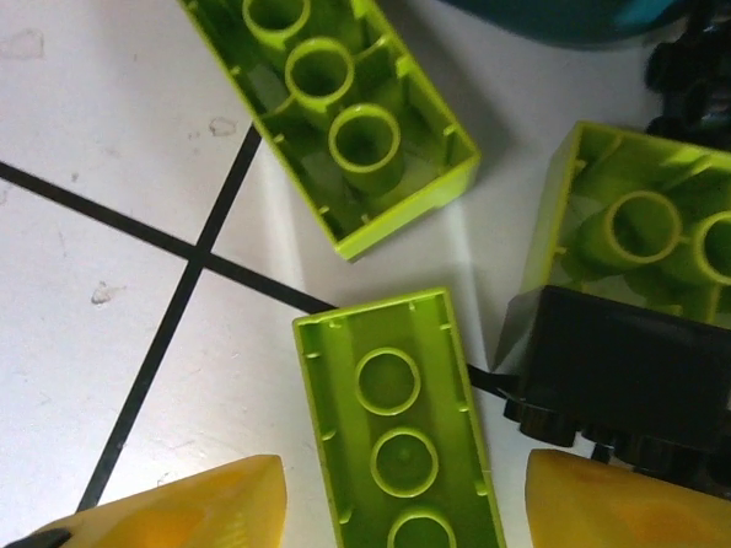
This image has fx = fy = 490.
From the camera's view, the black brick at (621, 369) is on which side of the upturned lime brick at (406, 442): right or left?
right
If a flashlight at the upturned lime brick at (406, 442) were aimed straight at the black brick at (621, 369), which way across the photo would its beam point, left or right?
right
